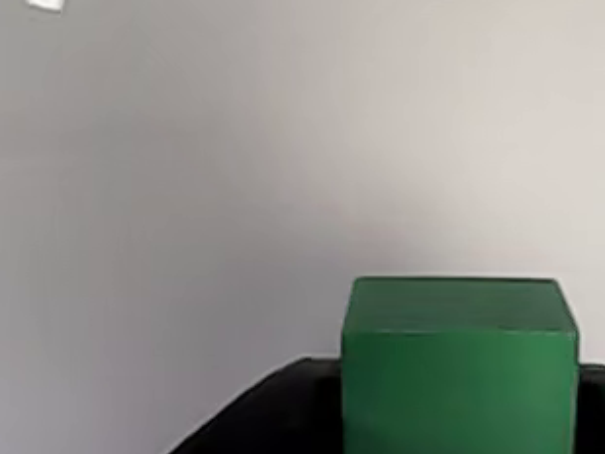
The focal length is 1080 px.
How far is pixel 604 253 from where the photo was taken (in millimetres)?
170

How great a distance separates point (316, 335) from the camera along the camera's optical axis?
0.190 m

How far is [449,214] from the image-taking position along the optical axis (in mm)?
178

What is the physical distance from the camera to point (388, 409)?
0.100 m

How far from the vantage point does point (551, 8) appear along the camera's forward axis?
165 mm

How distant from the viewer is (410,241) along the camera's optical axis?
0.181 meters

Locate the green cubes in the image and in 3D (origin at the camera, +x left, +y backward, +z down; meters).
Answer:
(461, 406), at (-0.015, -0.099, 0.017)
